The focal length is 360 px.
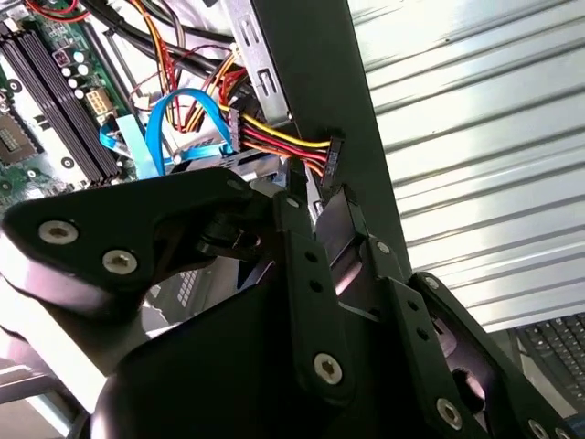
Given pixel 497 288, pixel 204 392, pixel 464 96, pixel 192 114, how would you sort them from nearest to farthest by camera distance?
pixel 204 392, pixel 192 114, pixel 464 96, pixel 497 288

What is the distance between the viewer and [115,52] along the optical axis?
30.7 centimetres

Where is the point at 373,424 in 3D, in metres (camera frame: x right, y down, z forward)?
(0.015, 0.039, 0.067)

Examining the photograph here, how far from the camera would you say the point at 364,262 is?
0.120 metres

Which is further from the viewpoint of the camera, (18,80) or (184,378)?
(18,80)

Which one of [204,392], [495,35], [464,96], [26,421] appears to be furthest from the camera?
[26,421]

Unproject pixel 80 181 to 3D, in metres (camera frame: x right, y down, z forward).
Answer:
(-0.210, -0.036, 0.358)

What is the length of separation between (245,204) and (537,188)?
38.5 centimetres

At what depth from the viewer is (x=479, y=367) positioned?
9.8cm

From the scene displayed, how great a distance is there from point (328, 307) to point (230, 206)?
4.5 cm

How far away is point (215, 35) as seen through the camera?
0.983 feet

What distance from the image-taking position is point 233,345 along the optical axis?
0.233ft

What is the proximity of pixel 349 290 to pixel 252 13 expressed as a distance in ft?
0.389

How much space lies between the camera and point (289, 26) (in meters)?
0.149

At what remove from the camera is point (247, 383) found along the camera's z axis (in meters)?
0.065

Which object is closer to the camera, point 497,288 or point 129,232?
point 129,232

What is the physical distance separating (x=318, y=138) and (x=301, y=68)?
33 millimetres

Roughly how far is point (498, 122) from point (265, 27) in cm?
28.7

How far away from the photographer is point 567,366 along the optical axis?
596 mm

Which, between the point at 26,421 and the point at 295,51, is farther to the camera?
the point at 26,421

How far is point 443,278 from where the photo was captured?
439 millimetres

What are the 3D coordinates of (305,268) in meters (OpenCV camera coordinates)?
(0.004, 0.012, 0.089)
